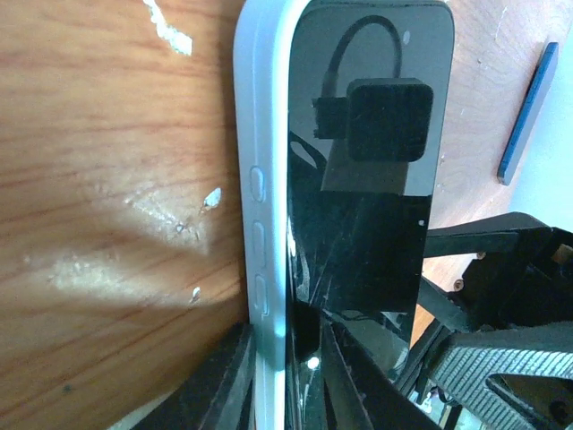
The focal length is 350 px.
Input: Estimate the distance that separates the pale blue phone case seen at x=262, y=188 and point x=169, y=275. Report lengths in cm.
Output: 2.5
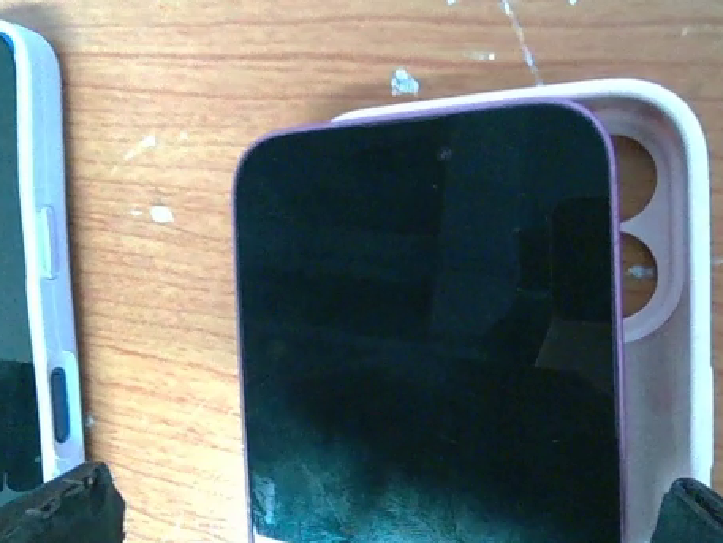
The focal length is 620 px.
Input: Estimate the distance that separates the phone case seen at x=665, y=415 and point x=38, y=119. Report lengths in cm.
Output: 15.6
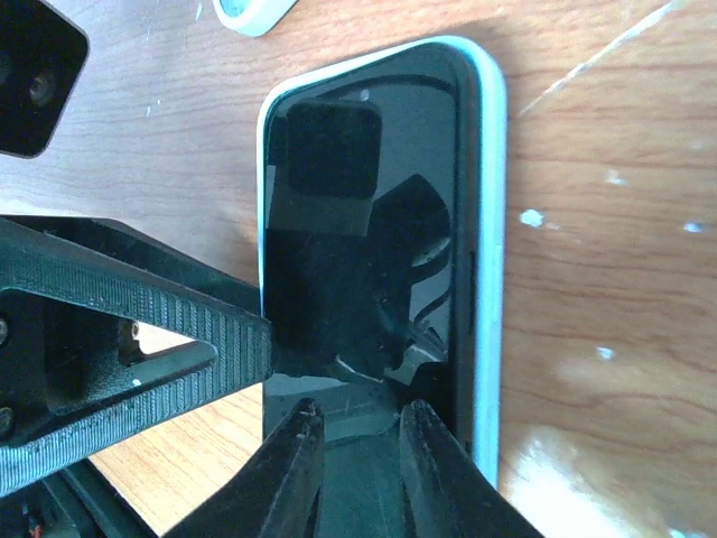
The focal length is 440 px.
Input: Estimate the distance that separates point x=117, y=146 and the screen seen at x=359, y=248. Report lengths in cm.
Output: 18.0
